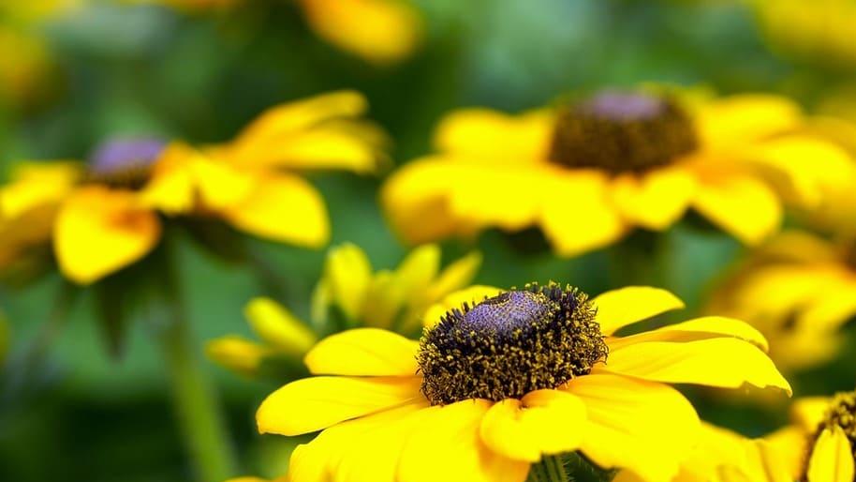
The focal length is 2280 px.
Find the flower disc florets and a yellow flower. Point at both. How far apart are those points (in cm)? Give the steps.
Flower disc florets: pixel (510, 344), depth ~ 23.9 cm
Yellow flower: pixel (505, 396), depth ~ 23.8 cm
Difference across the image ~ 0.5 cm
Depth difference = 23.9 - 23.8 = 0.1 cm
Distance = sqrt(difference across the image**2 + depth difference**2) = sqrt(0.5**2 + 0.1**2) = 0.5 cm
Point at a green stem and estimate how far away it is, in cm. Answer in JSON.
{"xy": [193, 394], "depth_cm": 32.4}
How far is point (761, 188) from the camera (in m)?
0.318
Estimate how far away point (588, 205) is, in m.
0.314
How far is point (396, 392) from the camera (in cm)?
24.8
